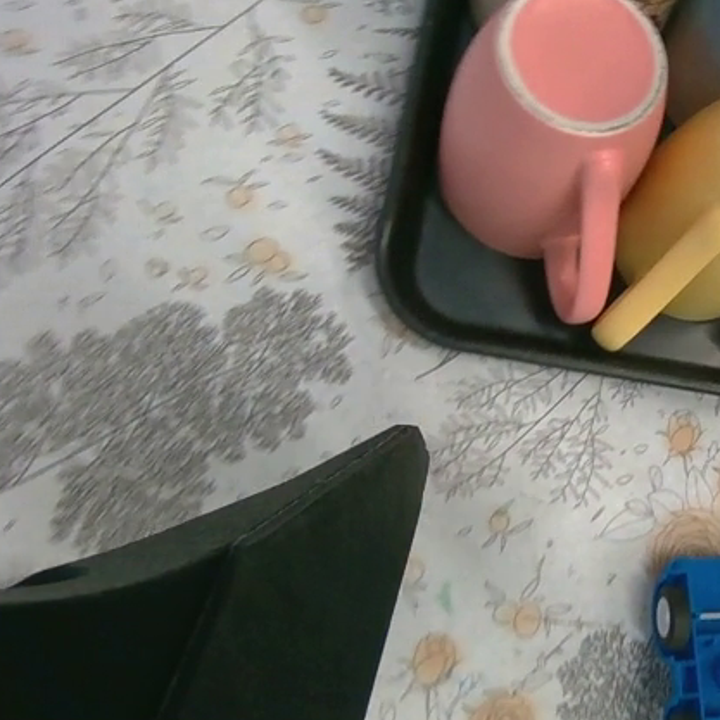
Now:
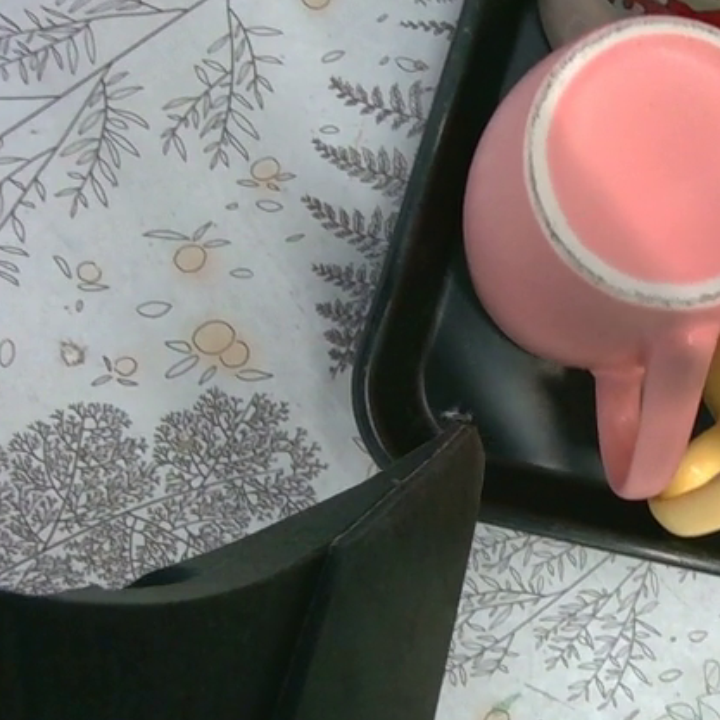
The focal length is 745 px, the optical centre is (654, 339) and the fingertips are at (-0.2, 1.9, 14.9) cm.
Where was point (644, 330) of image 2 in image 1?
[579, 156]
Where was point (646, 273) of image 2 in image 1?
[576, 116]
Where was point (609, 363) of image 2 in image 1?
[553, 225]
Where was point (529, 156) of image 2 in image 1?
[499, 52]
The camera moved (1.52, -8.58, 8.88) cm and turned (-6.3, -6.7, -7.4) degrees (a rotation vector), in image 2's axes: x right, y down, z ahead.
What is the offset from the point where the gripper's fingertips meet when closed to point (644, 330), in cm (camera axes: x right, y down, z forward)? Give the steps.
In image 1: (579, 156)
Lens distortion: small
Without the rotation = (579, 156) rotated by (6.3, 6.7, 7.4) degrees = (695, 64)
Parallax in y = 64 − 330 = -266 px
Pixels from centre = 64 − 339 = -275 px
Depth = (focal length × move down − pixels from centre × move ahead) / parallax = (745 × (-8.58) − (-275) × 8.88) / (-266) = (-6392.1 − (-2442)) / (-266) = -3950.1 / (-266) = 14.8 cm
Right of the camera = (x − centre x) × depth / focal length = (644 − 654) × 14.8 / 745 = -0.2 cm
Down from the camera = (y − centre y) × depth / focal length = (330 − 339) × 14.8 / 745 = -0.2 cm
From the fingertips = (right, down, depth) − fingertips = (-0.2, -0.2, 14.8) − (-0.2, 1.9, 14.9) = (0.0, -2.1, -0.1) cm
Would closing now pinch that exact spot? maybe
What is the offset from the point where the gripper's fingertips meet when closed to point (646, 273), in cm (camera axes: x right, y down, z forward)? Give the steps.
In image 1: (576, 116)
Lens distortion: small
Without the rotation = (576, 116) rotated by (6.3, 6.7, 7.4) degrees = (698, 21)
Parallax in y = 21 − 273 = -252 px
Pixels from centre = 21 − 339 = -318 px
Depth = (focal length × move down − pixels from centre × move ahead) / parallax = (745 × (-8.58) − (-318) × 8.88) / (-252) = (-6392.1 − (-2823.84)) / (-252) = -3568.26 / (-252) = 14.2 cm
Right of the camera = (x − centre x) × depth / focal length = (646 − 654) × 14.2 / 745 = -0.2 cm
Down from the camera = (y − centre y) × depth / focal length = (273 − 339) × 14.2 / 745 = -1.3 cm
From the fingertips = (right, down, depth) − fingertips = (-0.2, -1.3, 14.2) − (-0.2, 1.9, 14.9) = (0.0, -3.2, -0.7) cm
Would closing now pinch that exact spot? no
